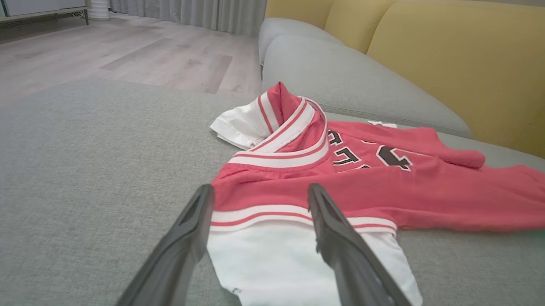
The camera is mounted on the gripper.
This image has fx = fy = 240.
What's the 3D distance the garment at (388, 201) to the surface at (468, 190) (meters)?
Around 0.101 m.

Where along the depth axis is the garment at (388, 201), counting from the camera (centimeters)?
Depth: 22.3 cm.

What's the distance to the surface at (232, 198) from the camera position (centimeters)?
19.6 cm or so.

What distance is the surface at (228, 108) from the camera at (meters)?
Roughly 0.361 m from the viewpoint.

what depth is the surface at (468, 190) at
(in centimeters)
Close to 25.1 cm.

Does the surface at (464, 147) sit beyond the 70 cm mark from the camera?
Nope.

